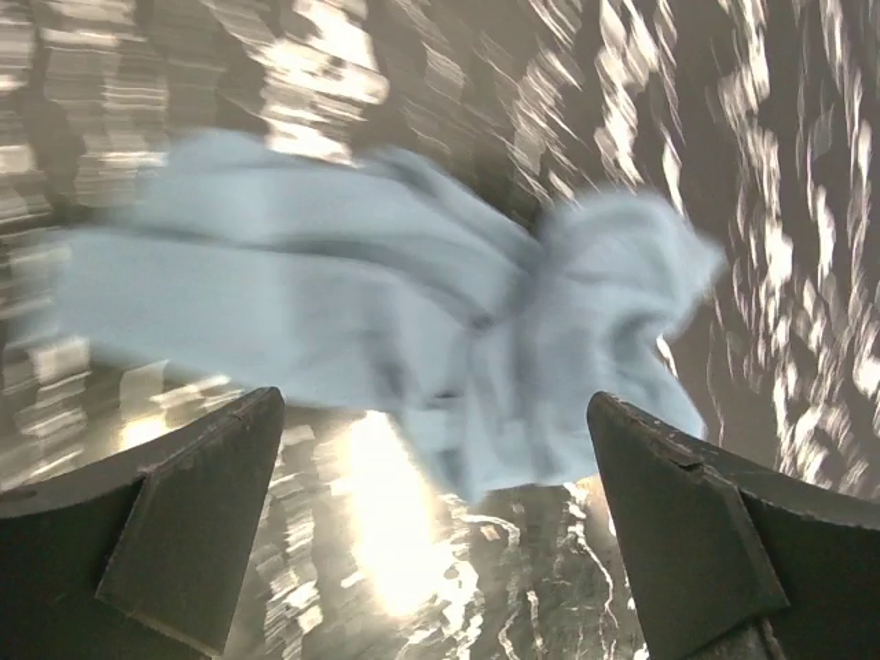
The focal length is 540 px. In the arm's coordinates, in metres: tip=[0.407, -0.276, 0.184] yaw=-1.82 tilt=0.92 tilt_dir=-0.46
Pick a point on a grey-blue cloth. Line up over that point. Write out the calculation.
Grey-blue cloth: at (367, 288)
Spot straight below the gripper: (354, 373)
Gap right in the picture ≈ 0.002 m
Gap up in the picture ≈ 0.048 m
Picture right, in the arm's axes = (cos(yaw), sin(yaw)) = (cos(-1.82), sin(-1.82)) = (-0.247, -0.969)
Picture up, in the arm's axes = (-sin(yaw), cos(yaw)) = (0.969, -0.247)
Move = gap right × picture right + gap up × picture up = 0.002 × (-0.247, -0.969) + 0.048 × (0.969, -0.247) = (0.046, -0.014) m
Target = tip + move = (0.407, -0.276) + (0.046, -0.014) = (0.453, -0.290) m
Distance to move = √(0.046² + (-0.014)²) = 0.048 m
Lined up already (within 0.02 m)? 0.048 ≥ 0.02, so no
